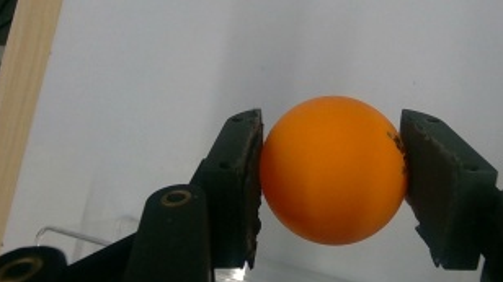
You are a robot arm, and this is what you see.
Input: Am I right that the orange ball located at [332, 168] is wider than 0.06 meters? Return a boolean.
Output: false
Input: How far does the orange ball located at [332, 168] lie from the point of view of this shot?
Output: 7.4 centimeters, roughly.
